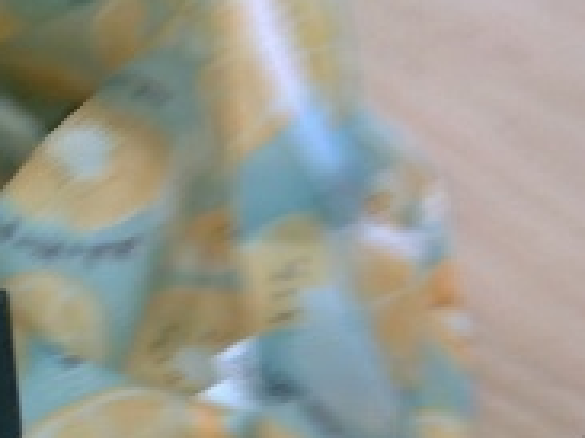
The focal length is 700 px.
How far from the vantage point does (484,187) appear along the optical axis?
26.1 cm

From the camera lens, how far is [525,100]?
0.990ft

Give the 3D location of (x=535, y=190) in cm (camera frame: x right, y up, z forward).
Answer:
(8.9, 1.0, 26.2)

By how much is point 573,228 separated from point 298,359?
0.151m

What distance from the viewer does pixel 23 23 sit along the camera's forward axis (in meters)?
0.192

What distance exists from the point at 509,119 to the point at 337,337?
7.14 inches

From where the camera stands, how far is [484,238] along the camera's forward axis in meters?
0.242

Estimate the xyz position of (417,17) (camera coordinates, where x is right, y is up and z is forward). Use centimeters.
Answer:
(5.8, 9.3, 33.8)

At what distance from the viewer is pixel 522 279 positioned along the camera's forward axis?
0.758ft

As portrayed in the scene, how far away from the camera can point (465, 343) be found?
0.686ft

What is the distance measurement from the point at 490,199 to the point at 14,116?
0.165m

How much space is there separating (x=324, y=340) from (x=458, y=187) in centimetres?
13.6

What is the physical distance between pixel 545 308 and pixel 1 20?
0.184 meters

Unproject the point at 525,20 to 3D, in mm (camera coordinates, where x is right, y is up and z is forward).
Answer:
(111, 94, 349)

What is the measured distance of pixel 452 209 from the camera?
249 millimetres

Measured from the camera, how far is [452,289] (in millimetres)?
224

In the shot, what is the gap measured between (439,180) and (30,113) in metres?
0.144

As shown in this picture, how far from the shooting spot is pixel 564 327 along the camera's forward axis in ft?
0.718
